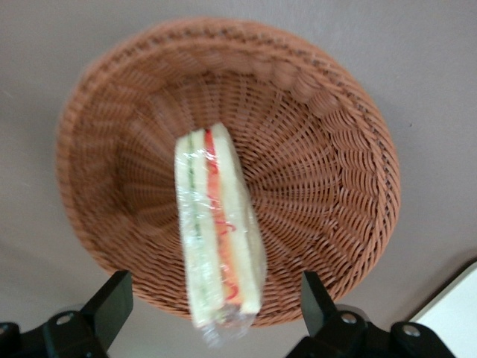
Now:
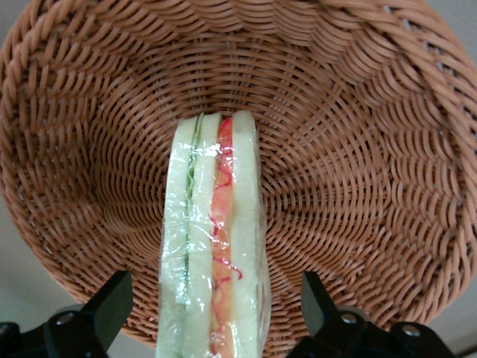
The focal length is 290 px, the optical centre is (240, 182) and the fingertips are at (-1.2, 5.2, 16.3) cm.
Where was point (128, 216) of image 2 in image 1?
[154, 219]
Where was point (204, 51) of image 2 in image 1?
[185, 89]
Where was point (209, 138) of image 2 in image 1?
[198, 145]
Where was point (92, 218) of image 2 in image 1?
[128, 226]
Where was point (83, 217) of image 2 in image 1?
[122, 226]
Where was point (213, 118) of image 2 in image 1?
[199, 133]
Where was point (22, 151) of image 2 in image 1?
[75, 180]
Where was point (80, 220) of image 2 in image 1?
[120, 228]
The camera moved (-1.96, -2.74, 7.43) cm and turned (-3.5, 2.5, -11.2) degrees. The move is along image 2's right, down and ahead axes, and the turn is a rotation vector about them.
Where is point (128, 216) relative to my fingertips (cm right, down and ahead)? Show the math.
Same point in image 1: (154, 219)
Lens distortion: small
Without the rotation = (154, 219) rotated by (3.5, -2.5, 11.2) degrees = (137, 183)
Disparity in y = 183 - 216 = -33 px
Pixels from centre = 183 - 182 = 1 px
Depth = (focal length × move down - pixels from centre × move ahead) / disparity = (290 × (-2.74) - 1 × 7.43) / (-33) = (-794.6 - 7.43) / (-33) = -802.03 / (-33) = 24.3 cm
Right of the camera = (x - centre x) × depth / focal length = (128 - 240) × 24.3 / 290 = -9.4 cm
Down from the camera = (y - centre y) × depth / focal length = (216 - 182) × 24.3 / 290 = 2.8 cm
From the fingertips = (right, down, depth) - fingertips = (-9.4, 2.8, 24.3) - (-1.2, 5.2, 16.3) = (-8.2, -2.4, 8.0) cm
Between the fingers? no
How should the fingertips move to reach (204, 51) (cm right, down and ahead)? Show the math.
Same point in image 1: (185, 89)
Lens distortion: small
Without the rotation = (185, 89) rotated by (3.5, -2.5, 11.2) degrees = (192, 58)
Disparity in x = 192 - 204 = -12 px
Pixels from centre = 192 - 240 = -48 px
Depth = (focal length × move right - pixels from centre × move ahead) / disparity = (290 × (-1.96) - (-48) × 7.43) / (-12) = (-568.4 - (-356.64)) / (-12) = -211.76 / (-12) = 17.6 cm
Right of the camera = (x - centre x) × depth / focal length = (204 - 240) × 17.6 / 290 = -2.2 cm
Down from the camera = (y - centre y) × depth / focal length = (51 - 182) × 17.6 / 290 = -8.0 cm
From the fingertips = (right, down, depth) - fingertips = (-2.2, -8.0, 17.6) - (-1.2, 5.2, 16.3) = (-1.0, -13.2, 1.3) cm
Between the fingers? no
